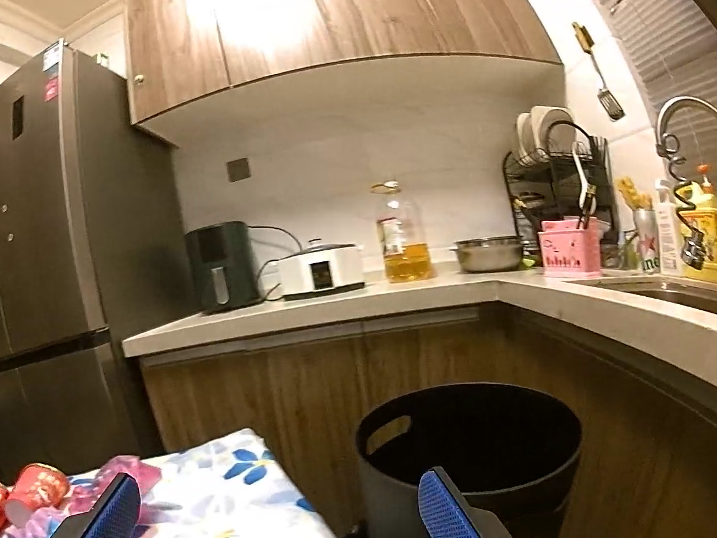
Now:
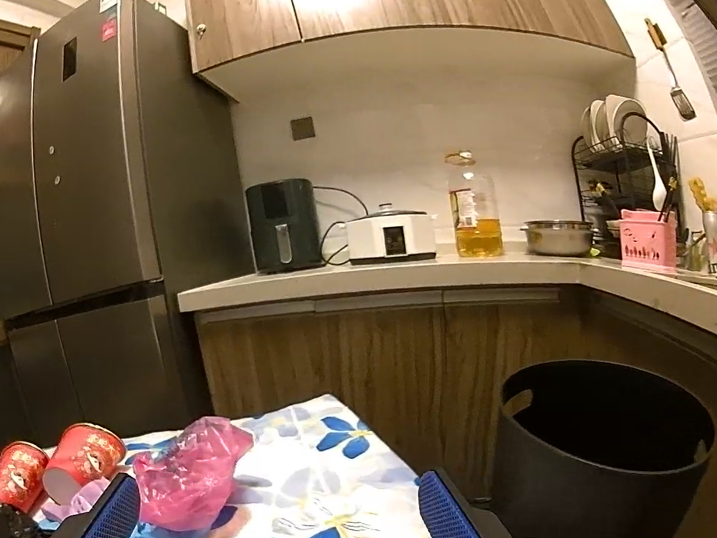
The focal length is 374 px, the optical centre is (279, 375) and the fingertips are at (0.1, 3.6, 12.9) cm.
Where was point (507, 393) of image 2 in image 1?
[375, 422]
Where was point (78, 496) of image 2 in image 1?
[30, 521]
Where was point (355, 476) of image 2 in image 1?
[248, 499]
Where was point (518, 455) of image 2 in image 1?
[363, 486]
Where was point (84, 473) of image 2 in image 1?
[35, 503]
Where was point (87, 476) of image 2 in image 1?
[38, 505]
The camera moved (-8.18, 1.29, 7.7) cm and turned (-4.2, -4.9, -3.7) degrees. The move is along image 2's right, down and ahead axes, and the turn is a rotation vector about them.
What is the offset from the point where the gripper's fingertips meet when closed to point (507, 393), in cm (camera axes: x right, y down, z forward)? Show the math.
Match in image 1: (375, 422)
Lens distortion: too large to triangulate
Estimated depth ≈ 29.8 cm
Right of the camera ≈ 21.0 cm
Down from the camera ≈ 1.6 cm
From the fingertips = (right, down, depth) - fingertips = (21.0, 1.6, 29.8) - (0.1, 3.6, 12.9) = (20.9, -2.0, 16.9) cm
Between the fingers? no
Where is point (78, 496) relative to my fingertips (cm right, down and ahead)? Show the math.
Match in image 1: (30, 521)
Lens distortion: too large to triangulate
Estimated depth ≈ 28.4 cm
Right of the camera ≈ -17.9 cm
Down from the camera ≈ 10.7 cm
From the fingertips = (right, down, depth) - fingertips = (-17.9, 10.7, 28.4) - (0.1, 3.6, 12.9) = (-18.0, 7.1, 15.5) cm
Between the fingers? no
